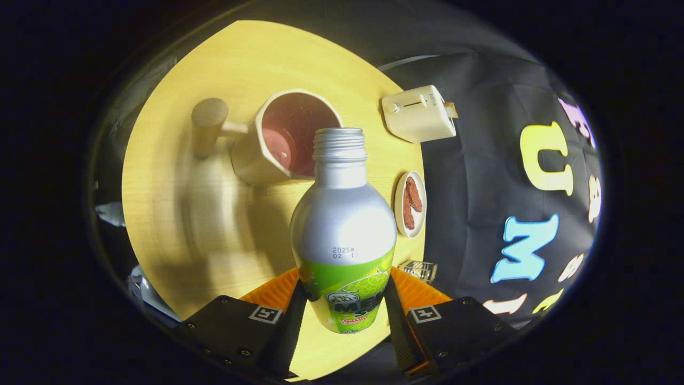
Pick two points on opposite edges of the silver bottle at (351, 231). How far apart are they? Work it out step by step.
Actual size ≈ 6.0 cm
Edge pixels: (291, 219), (396, 240)
Size in pixels = √((396 - 291)² + (240 - 219)²) = 107 px
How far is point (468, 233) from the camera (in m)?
0.567
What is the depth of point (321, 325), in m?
0.287
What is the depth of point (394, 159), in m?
0.491
